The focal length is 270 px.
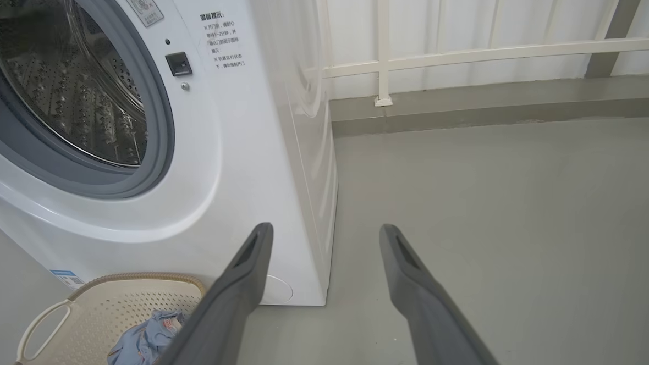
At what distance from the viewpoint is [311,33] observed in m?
0.472

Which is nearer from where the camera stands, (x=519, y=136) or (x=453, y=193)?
(x=453, y=193)

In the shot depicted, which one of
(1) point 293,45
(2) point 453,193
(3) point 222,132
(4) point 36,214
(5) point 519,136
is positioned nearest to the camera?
(3) point 222,132

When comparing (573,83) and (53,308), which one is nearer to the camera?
(53,308)

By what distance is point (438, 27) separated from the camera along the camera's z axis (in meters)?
0.936

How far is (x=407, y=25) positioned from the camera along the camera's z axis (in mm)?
947

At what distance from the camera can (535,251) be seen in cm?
54.5

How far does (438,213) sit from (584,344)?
0.342 m

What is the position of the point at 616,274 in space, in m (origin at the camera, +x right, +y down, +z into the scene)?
(0.530, 0.167, 0.480)

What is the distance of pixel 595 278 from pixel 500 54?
30.52 inches

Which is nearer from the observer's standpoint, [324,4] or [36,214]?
[36,214]

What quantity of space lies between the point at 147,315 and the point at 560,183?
0.996m

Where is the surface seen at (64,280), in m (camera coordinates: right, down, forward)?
(-0.543, 0.205, 0.533)

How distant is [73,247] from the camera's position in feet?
1.474

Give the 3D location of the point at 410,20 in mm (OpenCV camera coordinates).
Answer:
(293, -555, 938)

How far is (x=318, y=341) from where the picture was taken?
1.526 feet

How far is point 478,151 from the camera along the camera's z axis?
85.3cm

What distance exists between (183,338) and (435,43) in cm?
114.0

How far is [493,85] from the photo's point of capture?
1091 mm

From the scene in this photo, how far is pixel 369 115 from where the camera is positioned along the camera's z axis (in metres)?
1.012

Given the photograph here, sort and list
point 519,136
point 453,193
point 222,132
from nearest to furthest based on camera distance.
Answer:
point 222,132, point 453,193, point 519,136

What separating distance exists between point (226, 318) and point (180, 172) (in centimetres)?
32.9

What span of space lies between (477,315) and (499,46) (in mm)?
932
